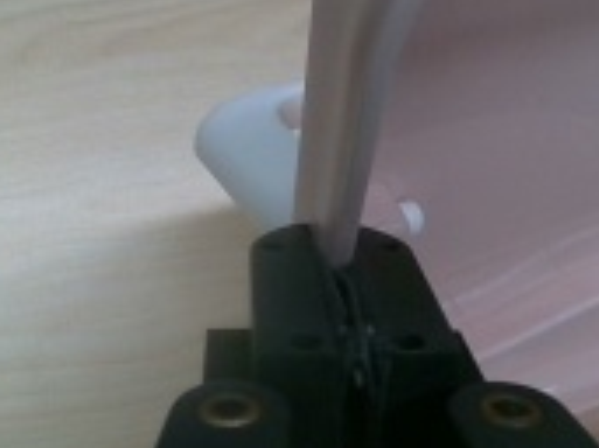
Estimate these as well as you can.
The camera is separated from pixel column 394, row 418 by 8.1 cm.
The camera sees pixel column 264, row 411 at a depth of 7.2 cm.
As the crow flies, pixel column 19, row 152 to pixel column 71, row 344 is 7.8 cm.
The image puts pixel column 12, row 54 at a depth of 29.3 cm.
In camera coordinates, pixel column 19, row 152 has a depth of 29.1 cm.
The actual distance between pixel column 394, row 418 and pixel column 152, row 47 is close to 25.6 cm.
